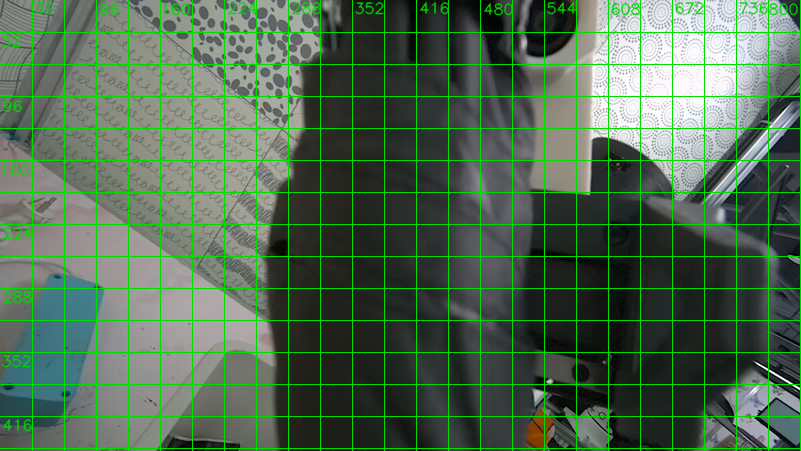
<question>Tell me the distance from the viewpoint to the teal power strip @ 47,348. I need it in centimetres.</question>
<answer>33.8 cm.</answer>
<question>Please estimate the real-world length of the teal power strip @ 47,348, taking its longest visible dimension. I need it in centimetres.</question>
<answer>15.5 cm.</answer>
